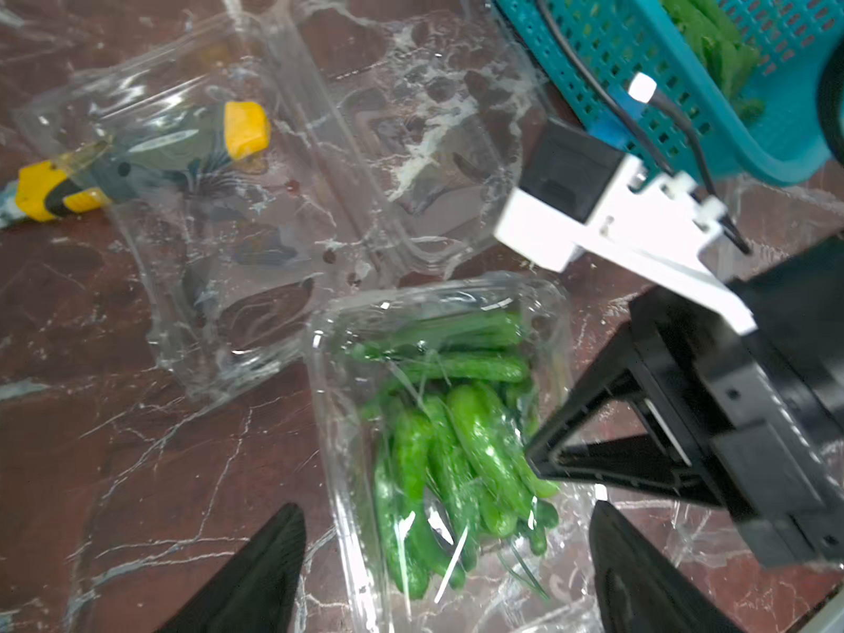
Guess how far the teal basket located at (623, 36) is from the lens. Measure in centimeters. 21.9 centimetres
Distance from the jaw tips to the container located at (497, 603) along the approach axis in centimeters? 6.0 centimetres
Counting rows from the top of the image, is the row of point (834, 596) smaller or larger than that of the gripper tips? larger
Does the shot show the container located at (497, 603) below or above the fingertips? below
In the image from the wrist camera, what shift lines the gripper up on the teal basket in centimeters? 11.1 centimetres to the right / 13.4 centimetres up
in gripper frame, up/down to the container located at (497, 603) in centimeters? 16.3 centimetres down
